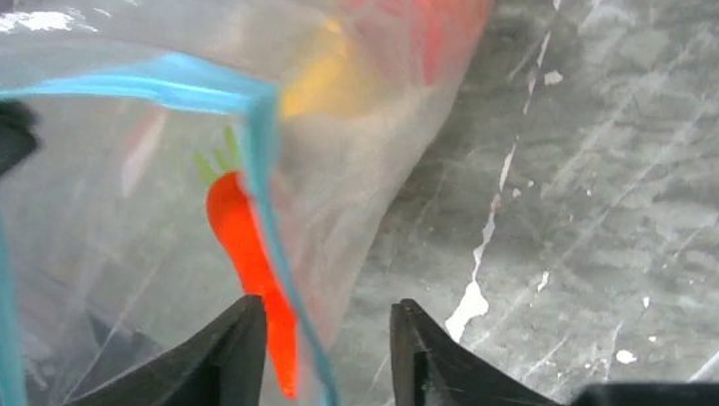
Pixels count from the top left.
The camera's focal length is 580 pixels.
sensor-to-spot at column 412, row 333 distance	10.9 cm
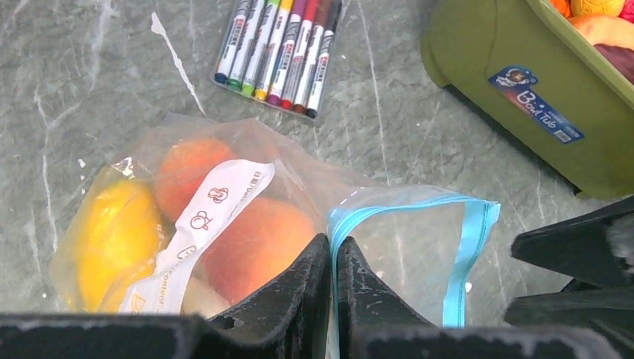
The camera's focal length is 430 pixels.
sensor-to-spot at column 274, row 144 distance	38.9 cm
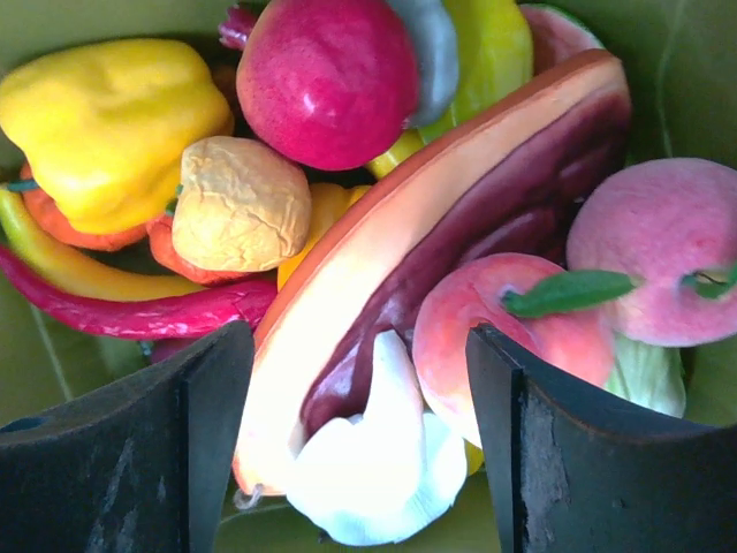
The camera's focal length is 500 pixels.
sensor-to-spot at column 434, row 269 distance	21.5 cm
